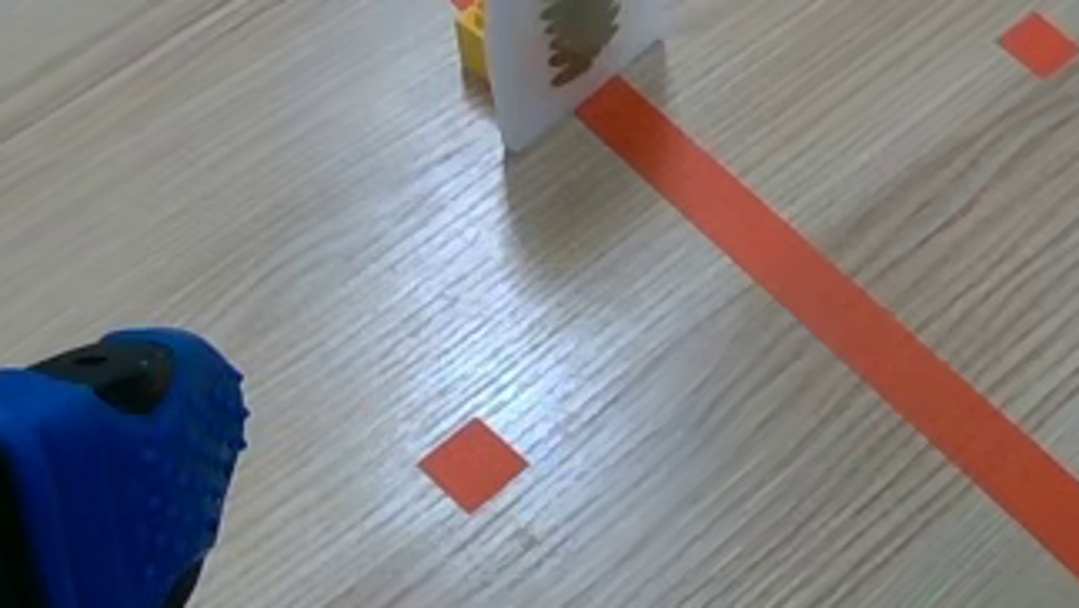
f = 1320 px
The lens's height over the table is 0.31 m.
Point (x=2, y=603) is 0.22 m above the table.
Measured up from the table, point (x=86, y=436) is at 0.22 m.
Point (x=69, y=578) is 0.21 m above the table.
